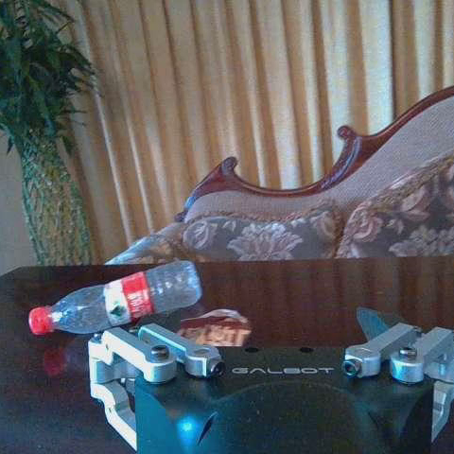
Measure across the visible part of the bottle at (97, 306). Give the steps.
Actual span ≈ 20.8 cm
Opposite edges: (30, 326), (199, 278)
Span in pixels = √((199 − 30)² + (326 − 278)²) = 176 px
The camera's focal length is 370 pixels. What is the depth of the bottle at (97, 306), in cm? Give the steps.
Distance = focal length × actual span ÷ span in pixels = 370 × 20.8 ÷ 176 = 43.7 cm
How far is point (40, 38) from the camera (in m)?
1.784
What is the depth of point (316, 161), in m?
2.231
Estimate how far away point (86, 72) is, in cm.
199.1
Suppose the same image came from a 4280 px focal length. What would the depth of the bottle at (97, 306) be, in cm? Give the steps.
Distance = focal length × actual span ÷ span in pixels = 4280 × 20.8 ÷ 176 = 505.8 cm
